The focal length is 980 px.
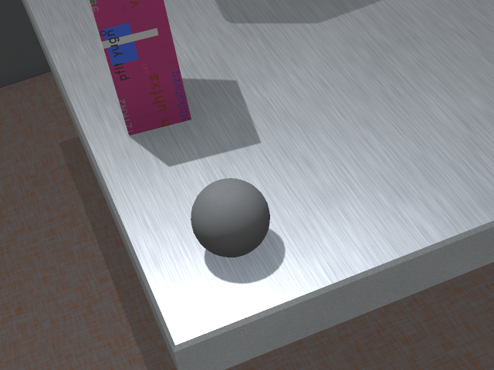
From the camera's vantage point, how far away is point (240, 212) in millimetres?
474

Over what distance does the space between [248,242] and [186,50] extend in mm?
211

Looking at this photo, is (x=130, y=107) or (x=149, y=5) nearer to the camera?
(x=149, y=5)

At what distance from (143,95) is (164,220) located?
8.6cm

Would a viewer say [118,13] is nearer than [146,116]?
Yes

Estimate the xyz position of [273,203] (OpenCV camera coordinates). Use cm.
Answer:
(1.4, 1.0, 52.7)

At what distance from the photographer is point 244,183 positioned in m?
0.487

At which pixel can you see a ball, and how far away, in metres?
(230, 217), 0.474 metres

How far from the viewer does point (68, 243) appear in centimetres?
176.6

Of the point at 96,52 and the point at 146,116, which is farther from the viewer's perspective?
the point at 96,52

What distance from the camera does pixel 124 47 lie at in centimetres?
55.0

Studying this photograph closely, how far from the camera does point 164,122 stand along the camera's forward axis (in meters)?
0.589

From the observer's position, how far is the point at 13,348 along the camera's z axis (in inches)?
62.82

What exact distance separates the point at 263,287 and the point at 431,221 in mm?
93

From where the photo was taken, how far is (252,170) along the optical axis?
0.549 meters

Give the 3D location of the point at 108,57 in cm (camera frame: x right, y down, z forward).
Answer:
(-7.8, -7.2, 55.2)

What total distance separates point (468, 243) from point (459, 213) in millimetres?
17

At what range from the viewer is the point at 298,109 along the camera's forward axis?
1.920 ft
